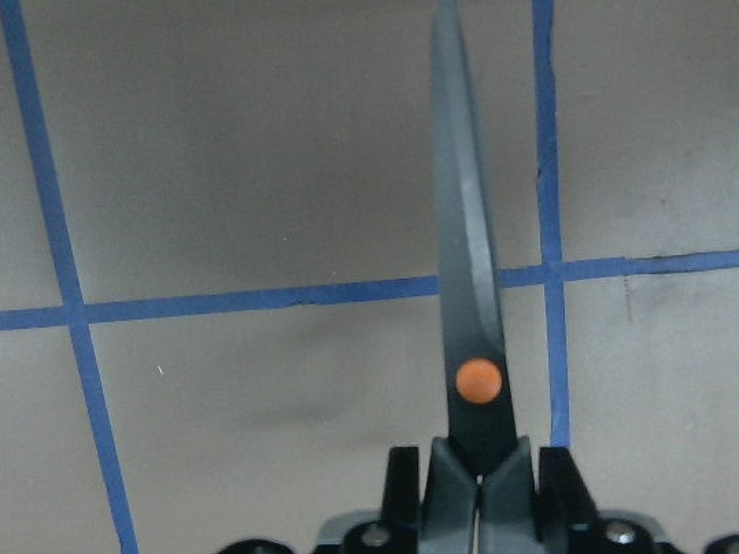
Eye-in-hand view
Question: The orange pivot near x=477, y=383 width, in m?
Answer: Around 0.010 meters across.

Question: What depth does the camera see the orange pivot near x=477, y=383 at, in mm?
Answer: Around 143 millimeters.

